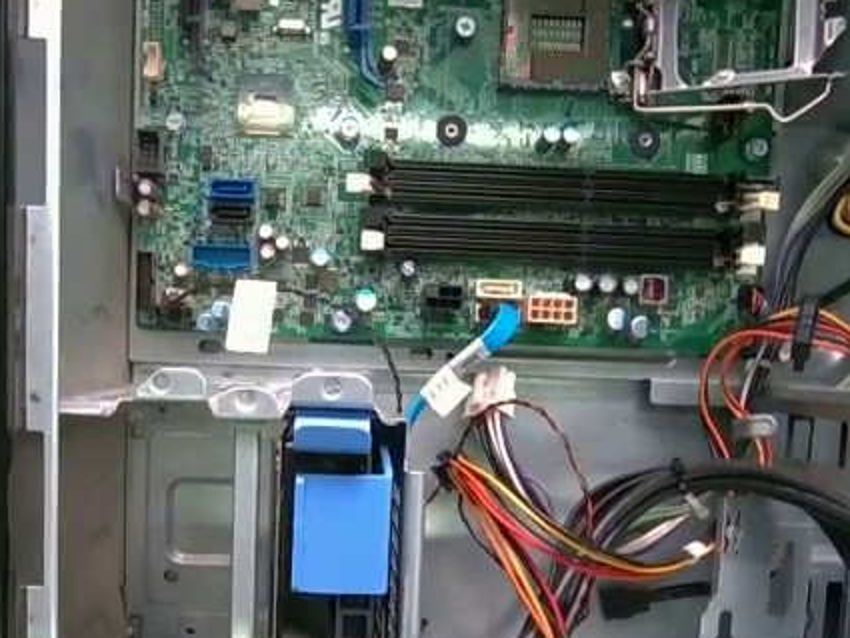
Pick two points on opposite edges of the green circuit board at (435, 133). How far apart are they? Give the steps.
Actual size ≈ 24.0 cm
Edges: (136, 126), (770, 142)
Size in the image = √((770 - 136)² + (142 - 126)²) = 634 px
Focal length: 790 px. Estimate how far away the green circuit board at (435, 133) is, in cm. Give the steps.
Distance from the camera = focal length · actual size / size in the image = 790 · 24.0 / 634 = 29.9 cm
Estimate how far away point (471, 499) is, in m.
0.271
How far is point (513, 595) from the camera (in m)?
0.332
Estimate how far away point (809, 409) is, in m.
0.274
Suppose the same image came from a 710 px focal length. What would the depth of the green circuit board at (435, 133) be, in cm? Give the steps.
Distance from the camera = focal length · actual size / size in the image = 710 · 24.0 / 634 = 26.9 cm
